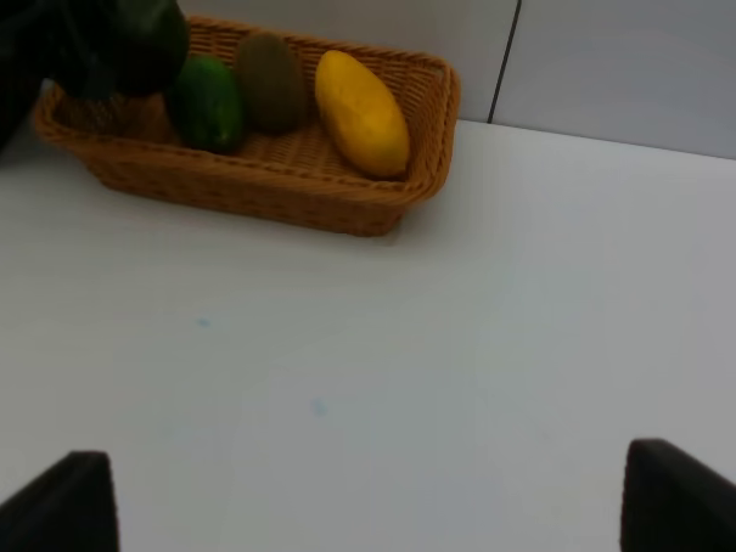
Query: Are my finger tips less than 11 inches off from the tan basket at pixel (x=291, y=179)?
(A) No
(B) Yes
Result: (A) No
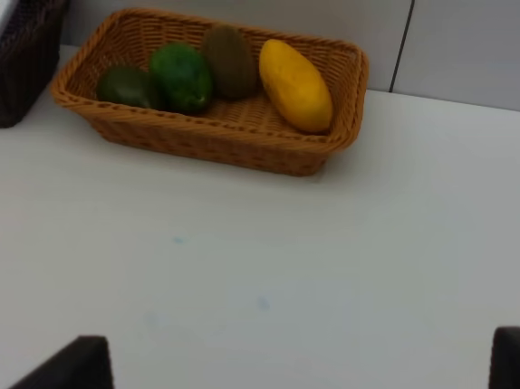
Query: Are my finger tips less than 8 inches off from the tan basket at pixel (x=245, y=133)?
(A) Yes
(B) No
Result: (B) No
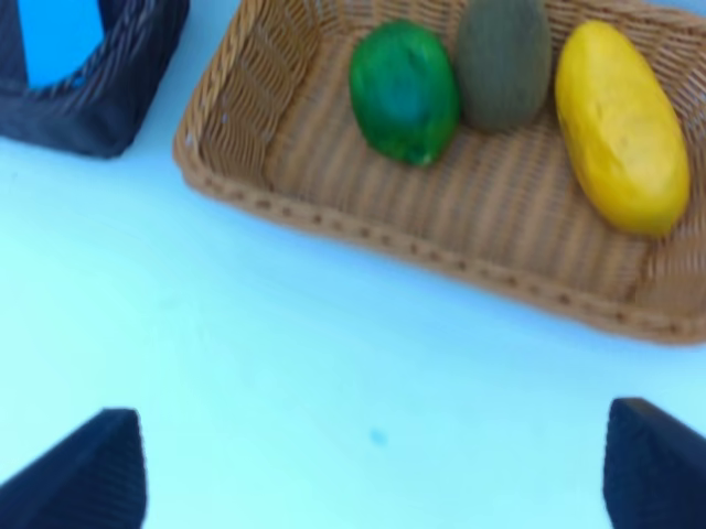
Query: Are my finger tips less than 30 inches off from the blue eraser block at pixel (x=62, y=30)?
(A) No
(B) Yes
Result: (B) Yes
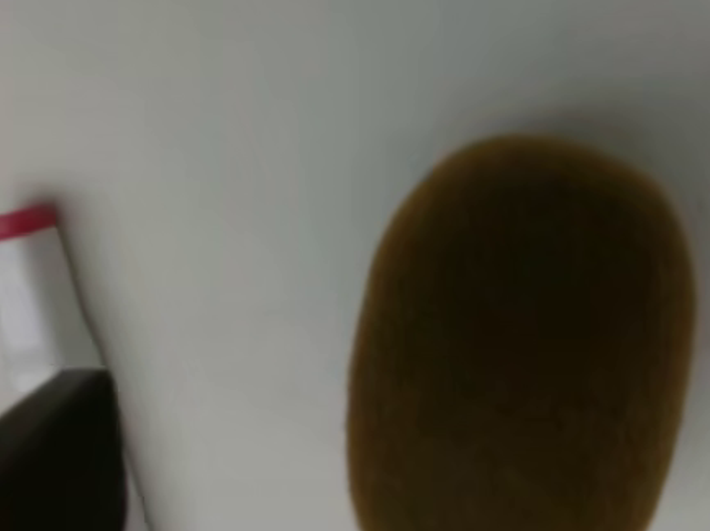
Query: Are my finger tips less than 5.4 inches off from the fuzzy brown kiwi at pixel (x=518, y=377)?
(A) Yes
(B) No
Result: (A) Yes
